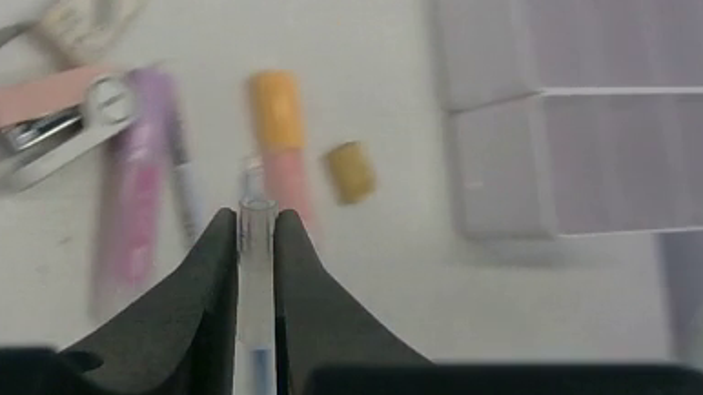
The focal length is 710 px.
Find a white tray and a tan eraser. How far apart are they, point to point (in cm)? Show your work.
White tray: pixel (589, 93), depth ≈ 46.7 cm
Tan eraser: pixel (350, 173), depth ≈ 42.1 cm
Difference across the image ≈ 17.0 cm
Depth difference = 46.7 - 42.1 = 4.6 cm
Straight-line distance = √(difference across the image² + depth difference²) = √(17.0² + 4.6²) = 17.6 cm
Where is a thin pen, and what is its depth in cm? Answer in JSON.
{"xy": [254, 186], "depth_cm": 38.7}
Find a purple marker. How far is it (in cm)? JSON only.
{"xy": [139, 184], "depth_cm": 32.4}
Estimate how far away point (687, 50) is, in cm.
51.9
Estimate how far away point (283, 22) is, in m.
0.42
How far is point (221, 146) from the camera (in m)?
0.38
